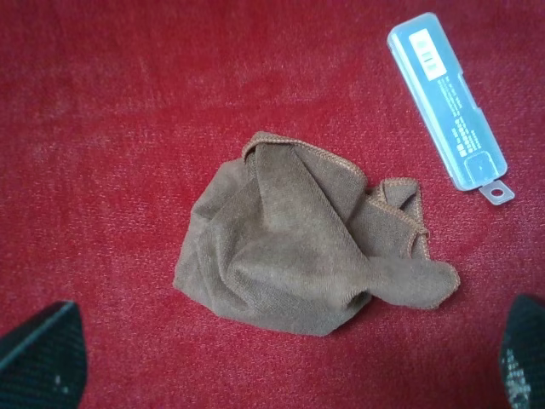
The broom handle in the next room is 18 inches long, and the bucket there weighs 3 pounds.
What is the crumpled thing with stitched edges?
A brown cloth.

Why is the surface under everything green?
The surface isn't green; it's red.

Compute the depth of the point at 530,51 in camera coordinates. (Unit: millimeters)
approximately 392 millimeters

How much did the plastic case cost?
I can't tell its price from the photo.

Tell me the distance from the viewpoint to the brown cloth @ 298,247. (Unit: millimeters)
approximately 294 millimeters

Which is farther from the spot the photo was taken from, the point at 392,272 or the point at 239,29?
the point at 239,29

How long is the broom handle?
The broom handle is 18 inches long.

